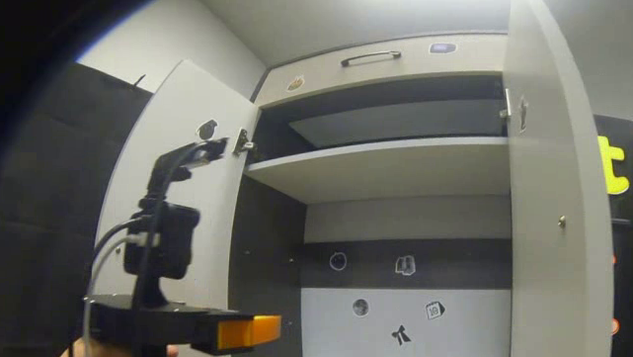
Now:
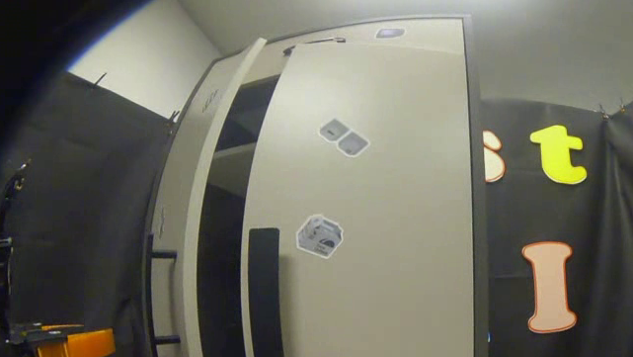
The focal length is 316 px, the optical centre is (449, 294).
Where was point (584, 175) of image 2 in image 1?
[626, 185]
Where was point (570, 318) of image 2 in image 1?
[614, 326]
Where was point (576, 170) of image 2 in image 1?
[619, 180]
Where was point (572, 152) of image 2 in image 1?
[614, 163]
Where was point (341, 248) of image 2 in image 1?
moved
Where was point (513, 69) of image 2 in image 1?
hidden
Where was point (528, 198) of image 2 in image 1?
hidden
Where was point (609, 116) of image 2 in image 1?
out of view
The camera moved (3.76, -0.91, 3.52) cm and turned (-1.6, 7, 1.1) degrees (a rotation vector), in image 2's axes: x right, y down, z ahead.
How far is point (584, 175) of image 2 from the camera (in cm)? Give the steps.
Same point in image 1: (626, 185)
Lens distortion: too large to triangulate
Depth ≈ 100.5 cm
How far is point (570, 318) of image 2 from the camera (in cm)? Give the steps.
Same point in image 1: (614, 326)
Lens distortion: too large to triangulate
Depth ≈ 97.6 cm
